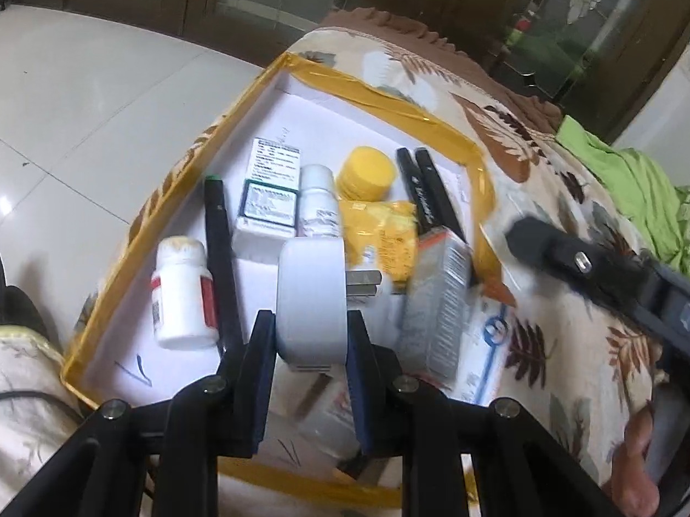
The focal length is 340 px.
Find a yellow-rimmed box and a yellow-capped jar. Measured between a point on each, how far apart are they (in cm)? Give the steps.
Yellow-rimmed box: at (351, 90), depth ≈ 30.6 cm
Yellow-capped jar: at (365, 173), depth ≈ 24.4 cm
Difference across the image ≈ 9.5 cm
Depth difference = 30.6 - 24.4 = 6.2 cm
Distance = sqrt(difference across the image^2 + depth difference^2) = sqrt(9.5^2 + 6.2^2) = 11.3 cm
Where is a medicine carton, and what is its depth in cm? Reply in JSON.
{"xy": [267, 193], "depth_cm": 20.4}
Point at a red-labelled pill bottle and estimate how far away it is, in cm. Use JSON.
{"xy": [181, 294], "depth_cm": 15.7}
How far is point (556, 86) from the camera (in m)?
0.82
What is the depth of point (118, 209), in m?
0.67
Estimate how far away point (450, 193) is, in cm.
31.4
